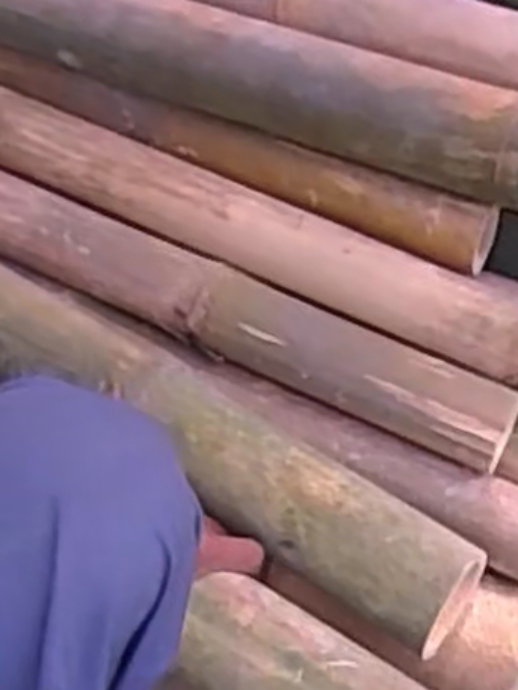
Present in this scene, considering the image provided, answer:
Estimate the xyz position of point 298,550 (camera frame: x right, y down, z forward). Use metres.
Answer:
(0.024, 0.123, 0.663)

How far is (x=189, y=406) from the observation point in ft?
2.29

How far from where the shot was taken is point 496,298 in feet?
2.30

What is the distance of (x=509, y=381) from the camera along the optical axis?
684mm

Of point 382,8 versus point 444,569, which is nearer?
point 444,569

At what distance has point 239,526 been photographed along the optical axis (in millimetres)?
669

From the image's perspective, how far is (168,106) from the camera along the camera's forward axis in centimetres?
80.9

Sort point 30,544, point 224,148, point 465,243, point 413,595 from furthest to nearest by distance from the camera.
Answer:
point 224,148 → point 465,243 → point 413,595 → point 30,544

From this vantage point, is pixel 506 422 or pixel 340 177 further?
pixel 340 177

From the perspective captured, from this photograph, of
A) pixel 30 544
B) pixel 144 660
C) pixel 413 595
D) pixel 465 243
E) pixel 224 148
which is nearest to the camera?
pixel 30 544

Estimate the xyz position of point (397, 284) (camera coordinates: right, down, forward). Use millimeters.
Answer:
(89, -38, 718)

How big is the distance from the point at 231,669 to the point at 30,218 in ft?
1.19

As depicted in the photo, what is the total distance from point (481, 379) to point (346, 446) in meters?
0.10

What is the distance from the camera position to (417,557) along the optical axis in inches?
25.19

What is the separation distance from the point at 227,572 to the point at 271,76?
1.069 ft

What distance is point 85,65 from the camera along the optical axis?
0.82 m

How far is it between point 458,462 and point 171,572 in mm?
329

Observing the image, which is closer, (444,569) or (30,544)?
(30,544)

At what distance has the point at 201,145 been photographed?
2.660 ft

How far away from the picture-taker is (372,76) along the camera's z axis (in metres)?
0.73

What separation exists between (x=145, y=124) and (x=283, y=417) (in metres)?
0.24

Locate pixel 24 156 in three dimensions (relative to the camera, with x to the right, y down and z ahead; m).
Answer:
(-0.169, -0.136, 0.831)

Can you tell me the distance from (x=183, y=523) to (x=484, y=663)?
13.51 inches
